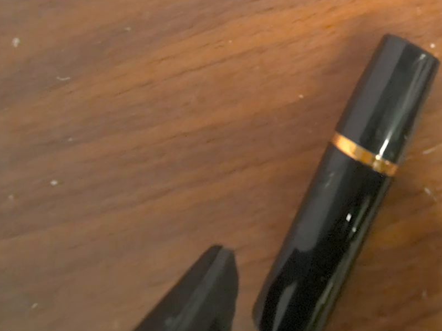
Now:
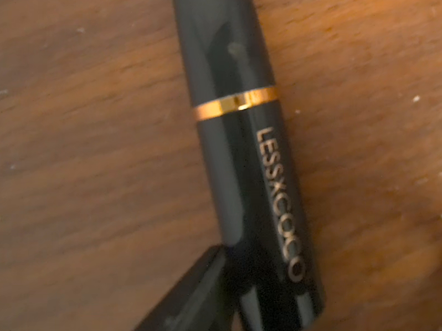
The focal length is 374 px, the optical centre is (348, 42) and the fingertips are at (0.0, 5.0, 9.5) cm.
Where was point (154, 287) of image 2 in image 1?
[177, 243]
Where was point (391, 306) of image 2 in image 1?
[379, 269]
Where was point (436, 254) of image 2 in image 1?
[419, 224]
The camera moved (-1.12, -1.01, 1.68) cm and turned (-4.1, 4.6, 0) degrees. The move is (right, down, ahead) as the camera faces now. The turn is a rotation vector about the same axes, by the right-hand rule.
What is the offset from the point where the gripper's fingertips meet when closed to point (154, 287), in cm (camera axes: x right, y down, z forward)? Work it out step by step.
Same point in image 1: (177, 243)
Lens distortion: small
Corrected for the turn = (177, 243) rotated by (4.1, -4.6, 0) degrees = (146, 217)
Parallax in y = 217 − 287 = -70 px
Pixels from centre = 217 − 42 = 175 px
Depth = (focal length × move down − pixels from centre × move ahead) ÷ parallax = (374 × (-1.01) − 175 × 1.68) ÷ (-70) = (-377.74 − 294) ÷ (-70) = -671.74 ÷ (-70) = 9.6 cm
Right of the camera ≈ -5.0 cm
Down from the camera ≈ 5.9 cm
Offset = (right, down, depth) − fingertips = (-5.0, 5.9, 9.6) − (0.0, 5.0, 9.5) = (-5.0, 0.9, 0.1) cm
If I closed now, would that point be between the fingertips? no
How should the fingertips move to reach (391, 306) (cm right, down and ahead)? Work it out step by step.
Same point in image 1: (379, 269)
Lens distortion: small
Corrected for the turn = (379, 269) rotated by (4.1, -4.6, 0) degrees = (348, 233)
Parallax in y = 233 − 306 = -73 px
Pixels from centre = 233 − 42 = 191 px
Depth = (focal length × move down − pixels from centre × move ahead) ÷ parallax = (374 × (-1.01) − 191 × 1.68) ÷ (-73) = (-377.74 − 320.88) ÷ (-73) = -698.62 ÷ (-73) = 9.6 cm
Right of the camera ≈ 1.1 cm
Down from the camera ≈ 6.3 cm
Offset = (right, down, depth) − fingertips = (1.1, 6.3, 9.6) − (0.0, 5.0, 9.5) = (1.1, 1.3, 0.1) cm
If I closed now, would that point be between the fingertips? maybe
